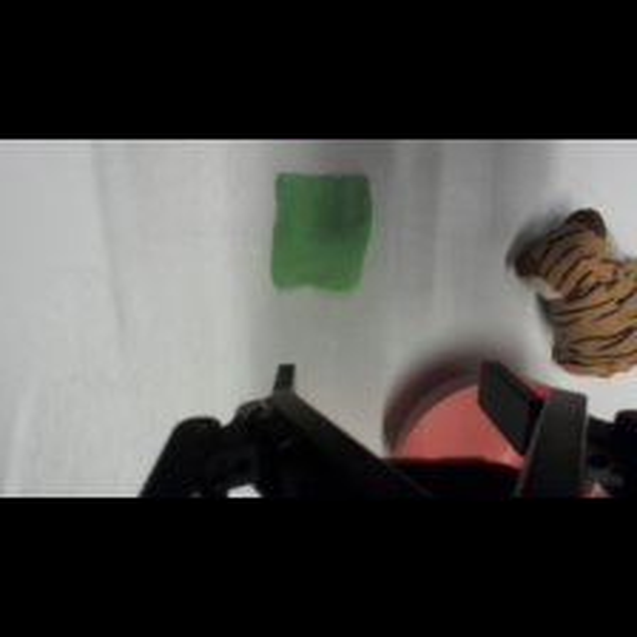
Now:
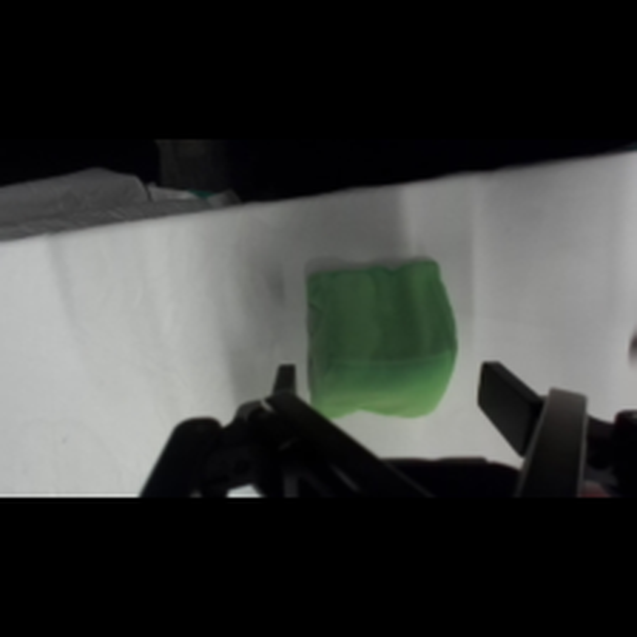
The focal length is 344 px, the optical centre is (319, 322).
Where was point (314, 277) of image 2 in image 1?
[281, 179]
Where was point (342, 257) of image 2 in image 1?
[303, 167]
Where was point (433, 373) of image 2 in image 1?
[351, 242]
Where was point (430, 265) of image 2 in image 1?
[363, 179]
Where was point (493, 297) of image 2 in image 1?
[408, 210]
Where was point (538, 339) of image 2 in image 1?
[439, 246]
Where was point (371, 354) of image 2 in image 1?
[310, 225]
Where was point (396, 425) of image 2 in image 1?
[332, 301]
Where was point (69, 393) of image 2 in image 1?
[96, 249]
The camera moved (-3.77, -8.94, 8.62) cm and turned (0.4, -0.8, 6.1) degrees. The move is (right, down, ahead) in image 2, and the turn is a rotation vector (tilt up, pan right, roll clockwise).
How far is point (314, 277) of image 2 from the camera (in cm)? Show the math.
Match in image 1: (281, 179)
Lens distortion: small
Without the rotation = (281, 179) rotated by (-0.4, 0.8, -6.1) degrees = (271, 187)
Parallax in y = 187 - 277 = -90 px
Pixels from centre = 187 - 322 = -135 px
Depth = (focal length * move down - pixels from centre * move ahead) / parallax = (344 * (-8.94) - (-135) * 8.62) / (-90) = (-3075.36 - (-1163.7)) / (-90) = -1911.66 / (-90) = 21.2 cm
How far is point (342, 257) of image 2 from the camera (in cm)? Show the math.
Match in image 1: (303, 167)
Lens distortion: small
Without the rotation = (303, 167) rotated by (-0.4, 0.8, -6.1) degrees = (292, 172)
Parallax in y = 172 - 257 = -85 px
Pixels from centre = 172 - 322 = -150 px
Depth = (focal length * move down - pixels from centre * move ahead) / parallax = (344 * (-8.94) - (-150) * 8.62) / (-85) = (-3075.36 - (-1293)) / (-85) = -1782.36 / (-85) = 21.0 cm
